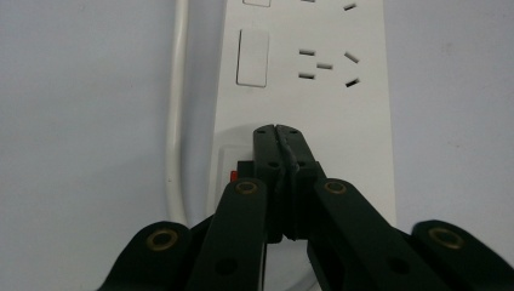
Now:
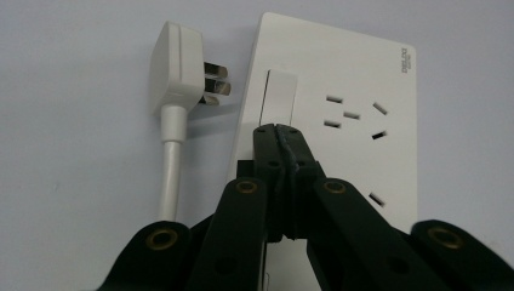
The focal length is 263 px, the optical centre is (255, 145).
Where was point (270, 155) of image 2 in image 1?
on the gripper
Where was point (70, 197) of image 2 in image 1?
[96, 14]
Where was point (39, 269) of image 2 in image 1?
[80, 66]
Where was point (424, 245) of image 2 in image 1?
on the gripper
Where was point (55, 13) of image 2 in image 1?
out of view
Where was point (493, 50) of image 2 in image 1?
out of view
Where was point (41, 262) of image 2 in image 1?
[81, 61]
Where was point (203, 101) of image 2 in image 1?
out of view
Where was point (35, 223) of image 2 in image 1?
[70, 34]
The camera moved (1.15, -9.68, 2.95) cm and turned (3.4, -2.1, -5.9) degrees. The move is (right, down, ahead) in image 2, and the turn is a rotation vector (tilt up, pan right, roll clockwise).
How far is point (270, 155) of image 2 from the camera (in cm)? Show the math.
Match in image 1: it moves with the camera, so can't triangulate
Estimated depth ≈ 8.5 cm
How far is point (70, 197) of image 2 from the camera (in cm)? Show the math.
Match in image 1: (96, 14)
Lens distortion: small
With the camera's turn undone = (96, 14) rotated by (-3.4, 2.1, 5.9) degrees = (126, 21)
Parallax in y = 21 - 197 = -176 px
Pixels from centre = 21 - 145 = -124 px
Depth = (focal length * move down - pixels from centre * move ahead) / parallax = (263 * (-9.68) - (-124) * 2.95) / (-176) = (-2545.84 - (-365.8)) / (-176) = -2180.04 / (-176) = 12.4 cm
